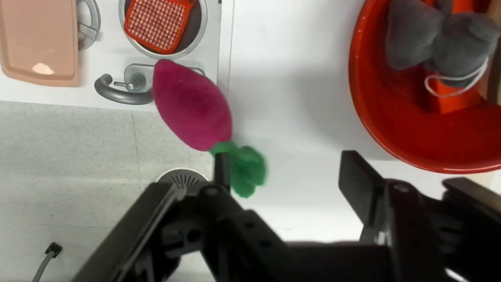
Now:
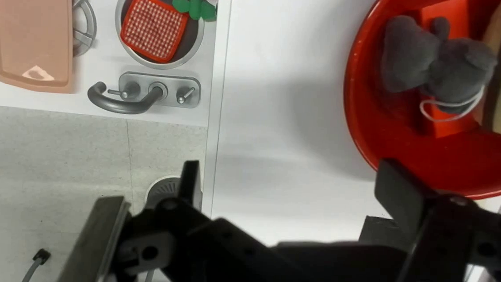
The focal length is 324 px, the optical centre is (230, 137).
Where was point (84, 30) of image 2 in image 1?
[88, 23]
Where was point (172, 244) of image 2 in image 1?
on the gripper
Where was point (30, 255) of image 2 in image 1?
[42, 248]
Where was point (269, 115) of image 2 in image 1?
[275, 97]
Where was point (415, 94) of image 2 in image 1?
[420, 71]
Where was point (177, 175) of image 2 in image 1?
[184, 167]
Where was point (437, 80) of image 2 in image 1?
[442, 55]
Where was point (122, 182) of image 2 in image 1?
[130, 175]
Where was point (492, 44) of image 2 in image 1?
[496, 16]
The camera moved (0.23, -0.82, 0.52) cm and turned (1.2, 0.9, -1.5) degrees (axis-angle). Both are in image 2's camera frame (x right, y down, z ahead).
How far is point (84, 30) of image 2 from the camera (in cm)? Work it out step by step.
In image 1: (88, 23)
Lens distortion: small
Without the rotation = (88, 23) rotated by (-1.2, -0.9, 1.5) degrees = (86, 26)
Parallax in y = 26 - 30 = -4 px, too small to triangulate
Depth by eye ≈ 59.2 cm
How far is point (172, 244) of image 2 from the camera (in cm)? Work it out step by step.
In image 1: it moves with the camera, so can't triangulate
Depth by eye ≈ 11.4 cm
